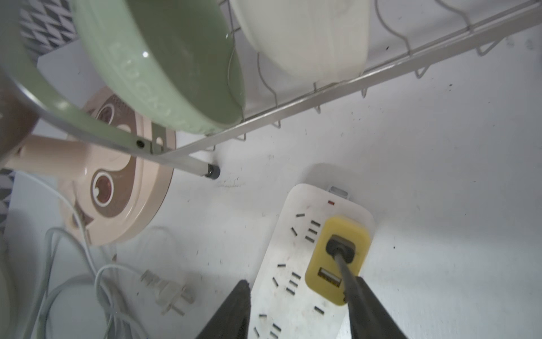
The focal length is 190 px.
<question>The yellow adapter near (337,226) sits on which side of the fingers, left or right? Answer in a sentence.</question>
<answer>Horizontally, the yellow adapter near (337,226) is offset from the gripper to the right.</answer>
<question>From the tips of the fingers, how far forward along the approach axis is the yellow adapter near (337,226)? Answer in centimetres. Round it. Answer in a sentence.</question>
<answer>Along the tool axis, the yellow adapter near (337,226) sits beyond the tool tip by 3 cm.</answer>
